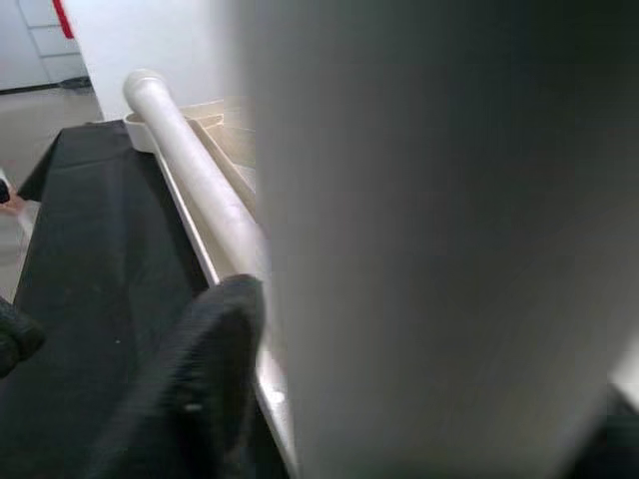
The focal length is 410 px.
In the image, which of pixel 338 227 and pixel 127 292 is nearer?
pixel 338 227

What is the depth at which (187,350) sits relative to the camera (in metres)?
0.067

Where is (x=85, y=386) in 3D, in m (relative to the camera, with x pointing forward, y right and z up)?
(0.207, -0.120, -0.078)

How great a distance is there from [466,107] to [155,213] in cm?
34.7

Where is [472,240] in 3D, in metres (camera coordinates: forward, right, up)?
(0.049, 0.019, -0.001)

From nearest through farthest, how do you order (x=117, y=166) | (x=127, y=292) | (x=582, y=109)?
(x=582, y=109) < (x=127, y=292) < (x=117, y=166)

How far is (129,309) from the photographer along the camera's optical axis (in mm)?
257

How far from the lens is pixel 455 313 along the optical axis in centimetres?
5.5

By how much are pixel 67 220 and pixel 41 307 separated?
0.114m

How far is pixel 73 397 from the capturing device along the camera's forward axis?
0.659ft

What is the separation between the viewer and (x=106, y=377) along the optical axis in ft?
0.696

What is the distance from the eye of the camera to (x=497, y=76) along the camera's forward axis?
0.040 m

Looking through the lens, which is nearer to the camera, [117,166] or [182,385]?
[182,385]

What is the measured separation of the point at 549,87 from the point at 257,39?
38mm

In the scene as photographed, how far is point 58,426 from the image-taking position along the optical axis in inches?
7.43

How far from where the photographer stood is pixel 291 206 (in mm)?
66

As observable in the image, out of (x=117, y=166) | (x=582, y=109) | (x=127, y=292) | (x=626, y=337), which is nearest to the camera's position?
(x=582, y=109)

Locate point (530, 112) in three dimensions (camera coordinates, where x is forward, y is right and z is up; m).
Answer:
(0.041, 0.022, 0.013)

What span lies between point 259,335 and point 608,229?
0.208ft

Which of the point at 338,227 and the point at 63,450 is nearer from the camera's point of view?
the point at 338,227

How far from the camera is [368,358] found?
0.070 m
